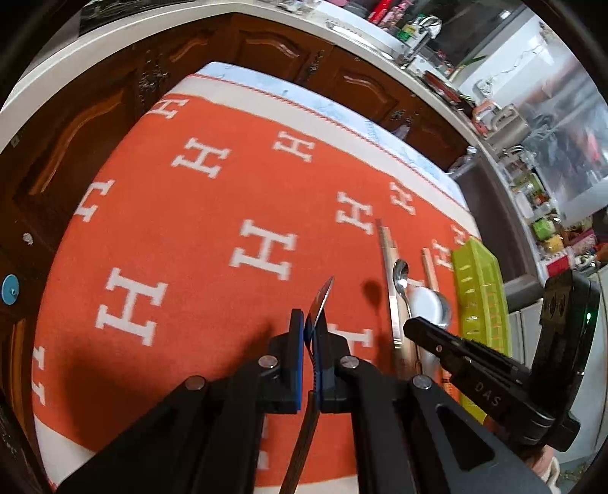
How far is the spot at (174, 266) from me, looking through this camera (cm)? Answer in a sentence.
It's about 15.1 centimetres away.
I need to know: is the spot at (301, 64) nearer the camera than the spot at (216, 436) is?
No
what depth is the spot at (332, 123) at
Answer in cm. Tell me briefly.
Approximately 32.9 centimetres.
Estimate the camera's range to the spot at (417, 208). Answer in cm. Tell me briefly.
33.4 centimetres.
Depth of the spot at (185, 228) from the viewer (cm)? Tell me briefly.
Approximately 16.5 centimetres.
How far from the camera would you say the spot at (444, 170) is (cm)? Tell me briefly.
91.4 centimetres, roughly.
